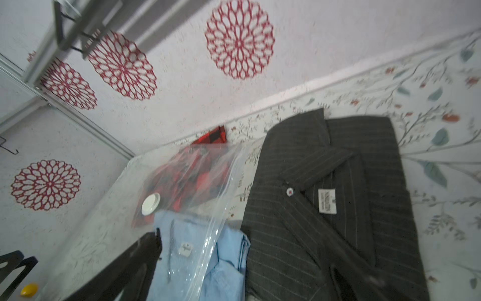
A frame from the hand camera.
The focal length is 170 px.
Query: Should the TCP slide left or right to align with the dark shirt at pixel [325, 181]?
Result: right
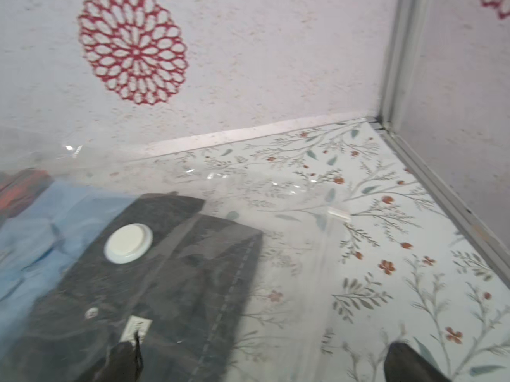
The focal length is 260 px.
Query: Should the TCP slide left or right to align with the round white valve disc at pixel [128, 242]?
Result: left
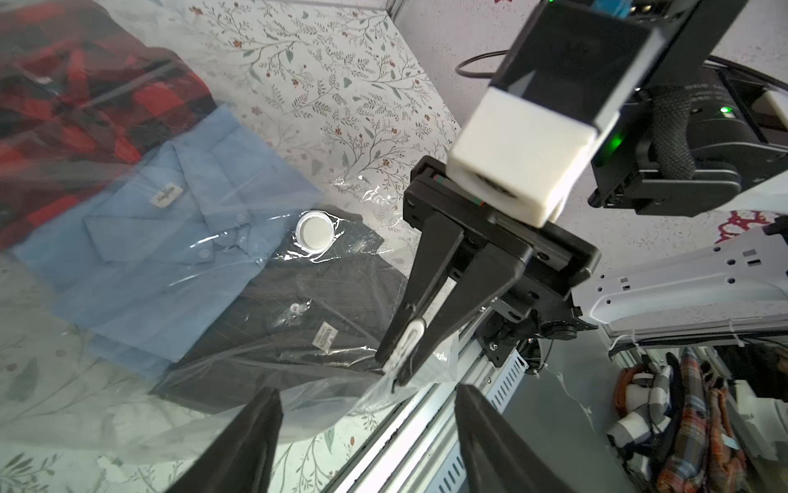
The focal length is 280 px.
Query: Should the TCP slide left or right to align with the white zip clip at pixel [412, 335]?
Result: right
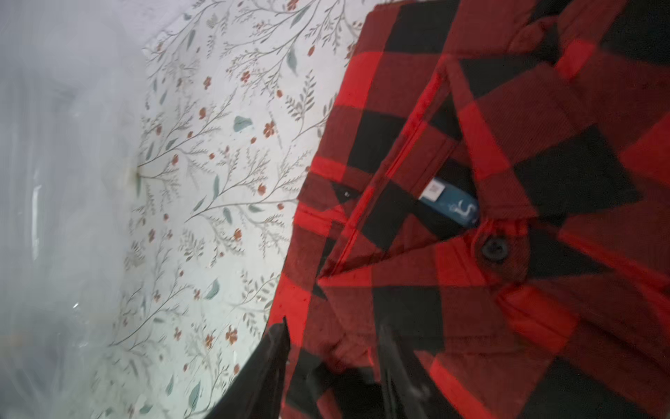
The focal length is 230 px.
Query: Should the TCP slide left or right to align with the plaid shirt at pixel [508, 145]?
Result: right
